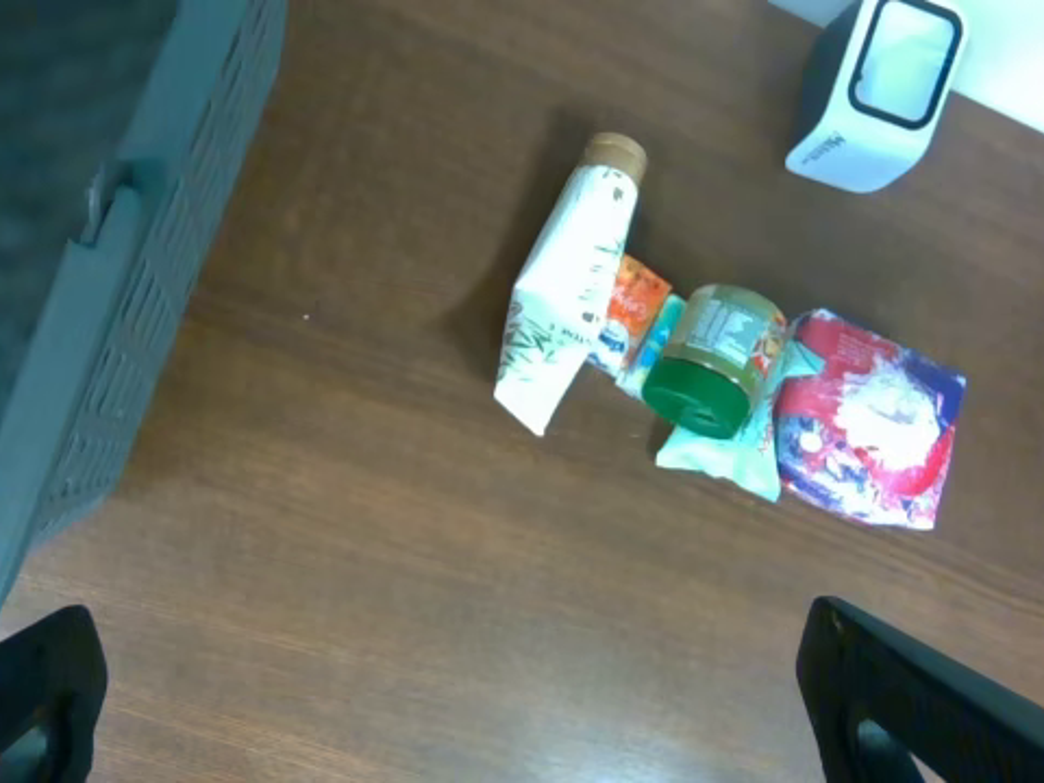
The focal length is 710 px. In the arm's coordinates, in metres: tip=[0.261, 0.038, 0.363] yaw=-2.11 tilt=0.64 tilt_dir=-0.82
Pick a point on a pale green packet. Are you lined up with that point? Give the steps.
Pale green packet: at (738, 460)
Where the gripper would land if lowered straight down: (334, 531)
Offset right in the image ≈ 0.268 m
Offset up in the image ≈ 0.050 m
Image right, in the arm's axes = (cos(yaw), sin(yaw)) = (cos(-2.11), sin(-2.11)) = (-0.513, -0.858)
Image up, in the arm's axes = (-sin(yaw), cos(yaw)) = (0.858, -0.513)
Move = offset right * image right + offset up * image up = 0.268 * (-0.513, -0.858) + 0.050 * (0.858, -0.513) = (-0.095, -0.256) m
Goal = tip + move = (0.261, 0.038) + (-0.095, -0.256) = (0.166, -0.218) m
Distance to move = sqrt((-0.095)^2 + (-0.256)^2) = 0.273 m
Lined up (within 0.02 m)? 0.273 >= 0.02, so no
